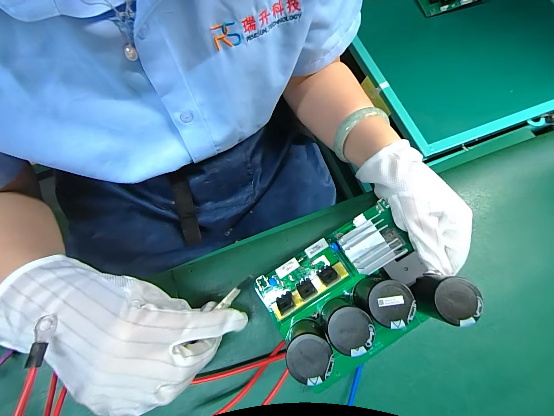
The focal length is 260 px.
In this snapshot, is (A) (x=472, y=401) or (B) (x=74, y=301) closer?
(B) (x=74, y=301)

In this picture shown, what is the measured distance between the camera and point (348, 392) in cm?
24.3

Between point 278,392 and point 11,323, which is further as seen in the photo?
point 278,392

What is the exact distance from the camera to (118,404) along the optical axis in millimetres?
172

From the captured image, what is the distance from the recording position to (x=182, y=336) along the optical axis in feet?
0.611

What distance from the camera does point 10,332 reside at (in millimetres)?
181

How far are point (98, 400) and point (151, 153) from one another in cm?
21.6

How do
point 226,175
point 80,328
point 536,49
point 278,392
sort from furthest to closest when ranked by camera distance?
point 536,49
point 226,175
point 278,392
point 80,328

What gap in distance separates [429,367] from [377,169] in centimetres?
19.8

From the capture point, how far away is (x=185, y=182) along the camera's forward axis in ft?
1.196

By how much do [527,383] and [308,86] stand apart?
1.314ft

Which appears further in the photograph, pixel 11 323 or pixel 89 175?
pixel 89 175

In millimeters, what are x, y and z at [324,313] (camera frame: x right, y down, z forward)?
(44, 98, 244)

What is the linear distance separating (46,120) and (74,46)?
73 mm

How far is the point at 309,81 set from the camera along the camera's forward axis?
1.128 ft

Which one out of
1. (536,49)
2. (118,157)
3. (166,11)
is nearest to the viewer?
(166,11)

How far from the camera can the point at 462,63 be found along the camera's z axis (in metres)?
0.806

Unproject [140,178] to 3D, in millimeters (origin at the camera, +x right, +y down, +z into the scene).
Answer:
(-151, -33, 289)

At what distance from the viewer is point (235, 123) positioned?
288 millimetres

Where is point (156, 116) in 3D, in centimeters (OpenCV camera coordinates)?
(-12.2, -9.2, 26.4)

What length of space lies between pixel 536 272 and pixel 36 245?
0.632m

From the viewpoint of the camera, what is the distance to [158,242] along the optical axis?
0.378 m

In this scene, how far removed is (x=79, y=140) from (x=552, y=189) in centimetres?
52.3
